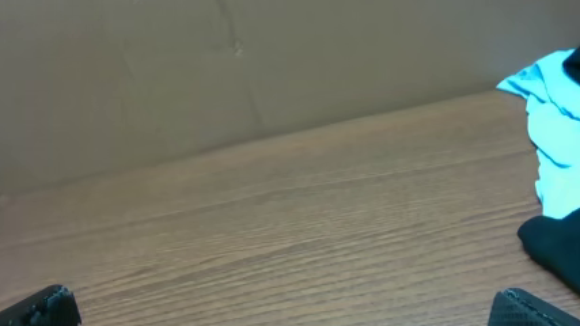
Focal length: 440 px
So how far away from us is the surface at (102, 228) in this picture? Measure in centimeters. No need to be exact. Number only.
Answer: 53
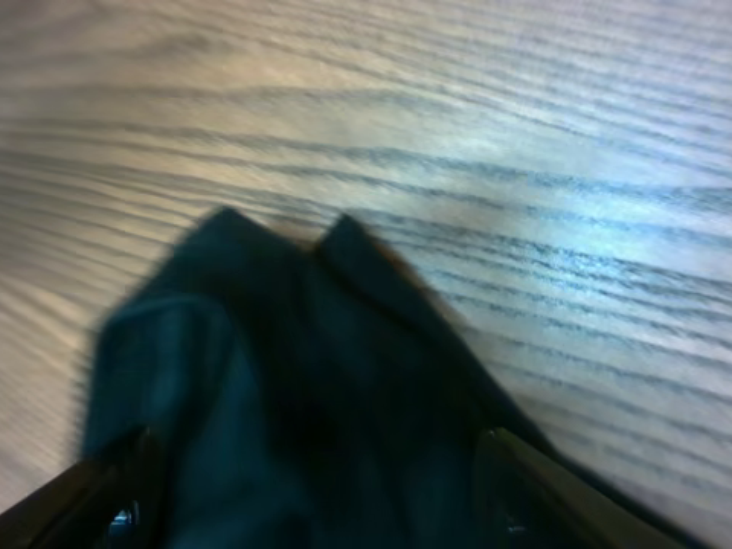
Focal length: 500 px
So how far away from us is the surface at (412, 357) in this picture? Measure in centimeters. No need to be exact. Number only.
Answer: 16
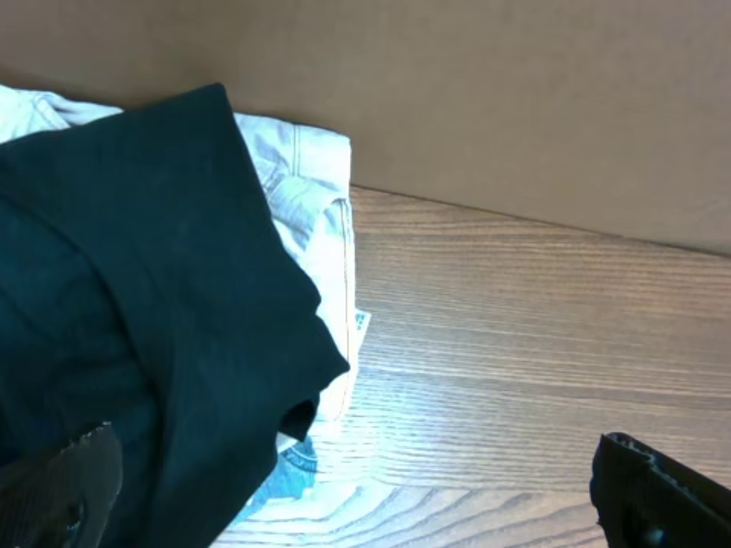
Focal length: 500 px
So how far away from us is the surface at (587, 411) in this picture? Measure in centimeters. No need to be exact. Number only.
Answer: 45
